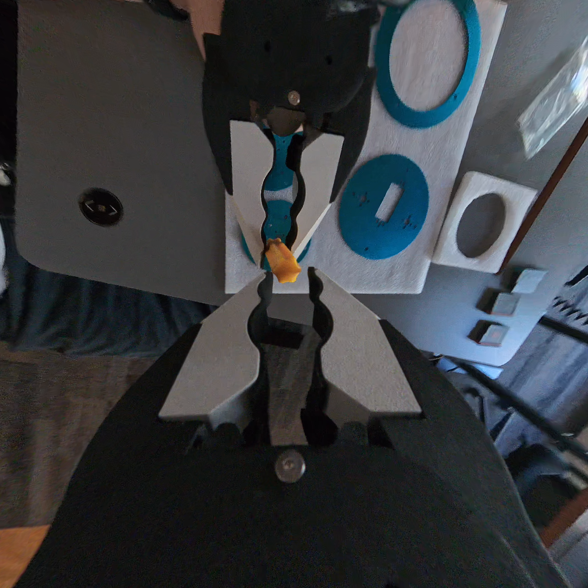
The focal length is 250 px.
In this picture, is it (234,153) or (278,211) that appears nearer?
(234,153)

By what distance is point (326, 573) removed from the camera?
0.038 metres

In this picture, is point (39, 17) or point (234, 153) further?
point (39, 17)

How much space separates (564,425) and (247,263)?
3.292 meters

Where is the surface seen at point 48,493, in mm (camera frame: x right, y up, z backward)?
(-1178, -955, -1182)

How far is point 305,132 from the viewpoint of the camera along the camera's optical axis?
164 mm

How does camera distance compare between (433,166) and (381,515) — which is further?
(433,166)

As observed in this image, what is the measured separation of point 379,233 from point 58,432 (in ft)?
5.043

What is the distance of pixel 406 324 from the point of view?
0.387 metres

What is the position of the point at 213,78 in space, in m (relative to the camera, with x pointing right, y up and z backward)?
(-0.040, 0.107, -0.123)

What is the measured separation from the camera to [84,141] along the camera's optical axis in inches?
8.51

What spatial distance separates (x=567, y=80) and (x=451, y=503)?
1.561 ft

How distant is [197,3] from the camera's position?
0.455ft

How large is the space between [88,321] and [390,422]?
0.469 metres

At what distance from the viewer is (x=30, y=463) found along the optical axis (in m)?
1.105

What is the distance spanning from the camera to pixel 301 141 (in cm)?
16.5

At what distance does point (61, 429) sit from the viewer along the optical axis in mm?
1079

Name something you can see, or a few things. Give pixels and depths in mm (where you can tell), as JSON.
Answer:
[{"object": "blue ring", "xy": [423, 117]}, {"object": "plastic bag", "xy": [556, 101], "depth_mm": 293}]
